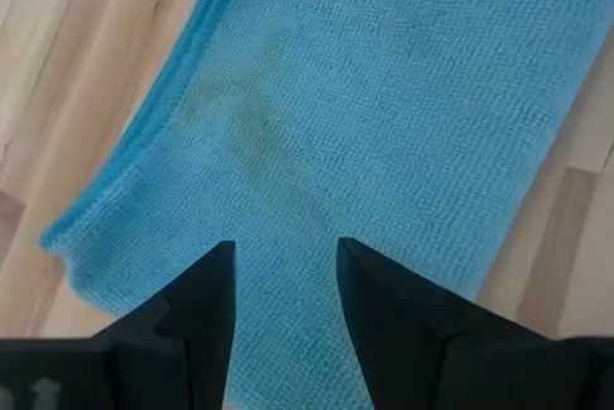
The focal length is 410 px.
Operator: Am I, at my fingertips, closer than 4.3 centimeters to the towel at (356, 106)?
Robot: no
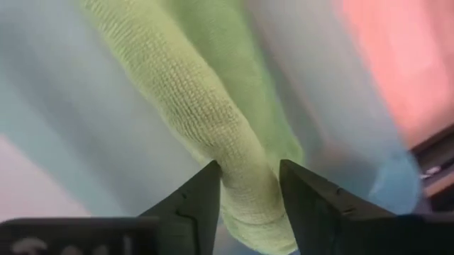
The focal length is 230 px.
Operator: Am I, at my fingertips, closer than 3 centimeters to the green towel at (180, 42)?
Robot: no
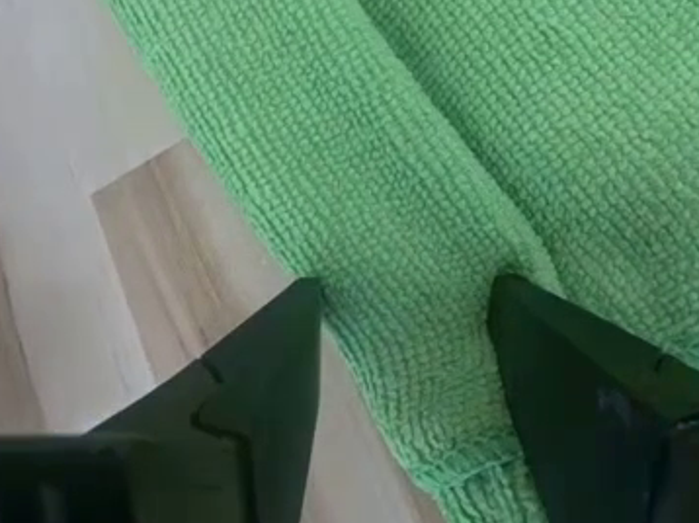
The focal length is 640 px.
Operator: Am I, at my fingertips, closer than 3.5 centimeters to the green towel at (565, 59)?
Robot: no
